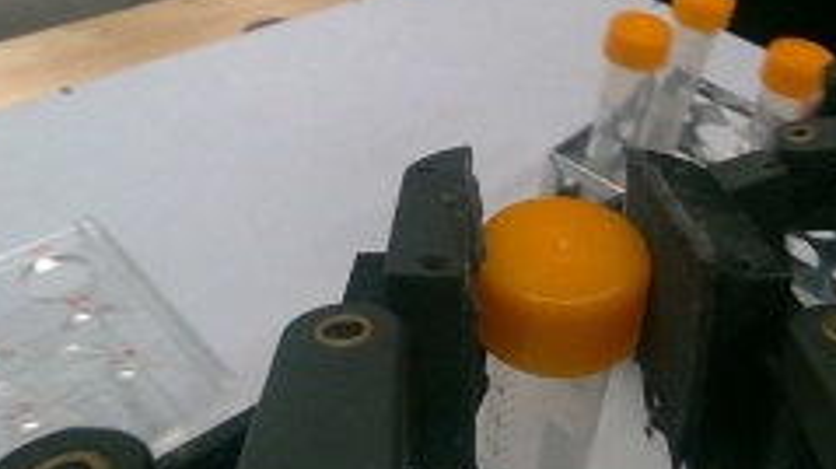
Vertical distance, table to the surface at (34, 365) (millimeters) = 71
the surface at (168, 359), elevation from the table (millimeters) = 71
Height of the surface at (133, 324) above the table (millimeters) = 71
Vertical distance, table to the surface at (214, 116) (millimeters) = 0
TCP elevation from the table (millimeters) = 159
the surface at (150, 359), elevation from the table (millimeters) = 71
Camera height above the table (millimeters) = 230
